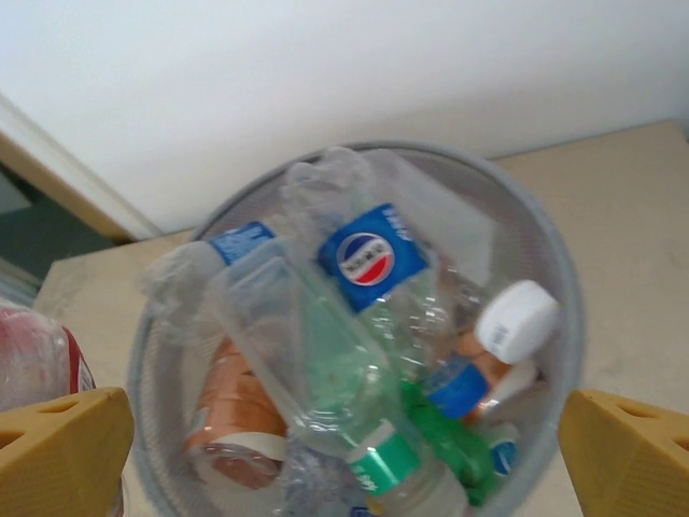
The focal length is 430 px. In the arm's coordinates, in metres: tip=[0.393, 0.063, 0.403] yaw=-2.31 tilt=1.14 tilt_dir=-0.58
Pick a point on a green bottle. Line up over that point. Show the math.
Green bottle: pixel (444, 444)
Spot straight below the gripper: (446, 495)
Gap right in the image ≈ 0.002 m
Gap up in the image ≈ 0.023 m
Image right, in the arm's axes = (cos(yaw), sin(yaw)) = (cos(-2.31), sin(-2.31)) = (-0.674, -0.739)
Image up, in the arm's axes = (-sin(yaw), cos(yaw)) = (0.739, -0.674)
Move = gap right × image right + gap up × image up = 0.002 × (-0.674, -0.739) + 0.023 × (0.739, -0.674) = (0.016, -0.017) m
New position = tip + move = (0.393, 0.063) + (0.016, -0.017) = (0.409, 0.046) m
Distance to move = √(0.016² + (-0.017)²) = 0.023 m
Lined up already (within 0.02 m)? 0.023 ≥ 0.02, so no
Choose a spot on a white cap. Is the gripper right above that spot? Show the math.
White cap: pixel (519, 320)
Spot straight below the gripper: (446, 495)
Gap right in the image ≈ 0.049 m
Gap up in the image ≈ 0.065 m
Image right, in the arm's axes = (cos(yaw), sin(yaw)) = (cos(-2.31), sin(-2.31)) = (-0.674, -0.739)
Image up, in the arm's axes = (-sin(yaw), cos(yaw)) = (0.739, -0.674)
Move = gap right × image right + gap up × image up = 0.049 × (-0.674, -0.739) + 0.065 × (0.739, -0.674) = (0.015, -0.080) m
New position = tip + move = (0.393, 0.063) + (0.015, -0.080) = (0.408, -0.017) m
Distance to move = √(0.015² + (-0.080)²) = 0.081 m
Lined up (within 0.02 m)? 0.081 ≥ 0.02, so no
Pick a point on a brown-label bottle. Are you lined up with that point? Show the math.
Brown-label bottle: pixel (221, 415)
Spot straight below the gripper: (446, 495)
Gap right in the image ≈ -0.118 m
Gap up in the image ≈ 0.042 m
Image right, in the arm's axes = (cos(yaw), sin(yaw)) = (cos(-2.31), sin(-2.31)) = (-0.674, -0.739)
Image up, in the arm's axes = (-sin(yaw), cos(yaw)) = (0.739, -0.674)
Move = gap right × image right + gap up × image up = -0.118 × (-0.674, -0.739) + 0.042 × (0.739, -0.674) = (0.111, 0.059) m
New position = tip + move = (0.393, 0.063) + (0.111, 0.059) = (0.504, 0.122) m
Distance to move = √(0.111² + 0.059²) = 0.126 m
Lined up (within 0.02 m)? 0.126 ≥ 0.02, so no
